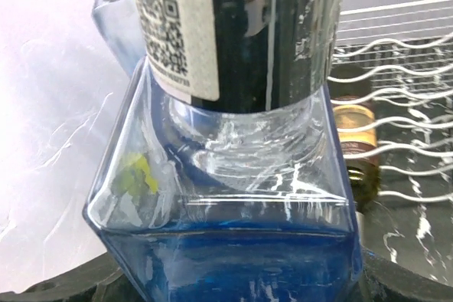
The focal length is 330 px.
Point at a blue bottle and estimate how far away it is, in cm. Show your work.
Position in the image: (219, 215)
Endpoints: (94, 183), (347, 183)
Span in the image = 347 - 94 = 253 px
Real span ≈ 5.3 cm
Distance from the camera = focal length * real span / span in the image = 330 * 5.3 / 253 = 6.9 cm
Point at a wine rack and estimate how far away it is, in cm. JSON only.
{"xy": [415, 42], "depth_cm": 56.1}
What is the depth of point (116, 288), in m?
0.081
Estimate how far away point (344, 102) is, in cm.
41.8
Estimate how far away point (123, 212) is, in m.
0.064
